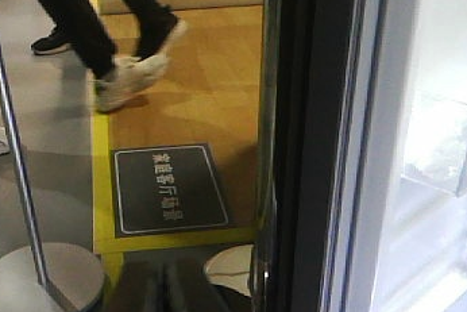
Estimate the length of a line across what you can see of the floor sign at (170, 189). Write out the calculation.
True span ≈ 30.2 cm
Edge pixels: (113, 194), (219, 185)
Span in pixels = √((219 − 113)² + (194 − 185)²) = 106 px
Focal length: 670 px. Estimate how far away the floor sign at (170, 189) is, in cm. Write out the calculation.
Depth = focal length × true span ÷ span in pixels = 670 × 30.2 ÷ 106 = 190.9 cm
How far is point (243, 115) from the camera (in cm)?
226.9
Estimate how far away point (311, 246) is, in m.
0.662
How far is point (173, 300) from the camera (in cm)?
9.9
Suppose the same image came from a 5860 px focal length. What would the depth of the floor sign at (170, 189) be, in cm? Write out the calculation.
Depth = focal length × true span ÷ span in pixels = 5860 × 30.2 ÷ 106 = 1669.5 cm
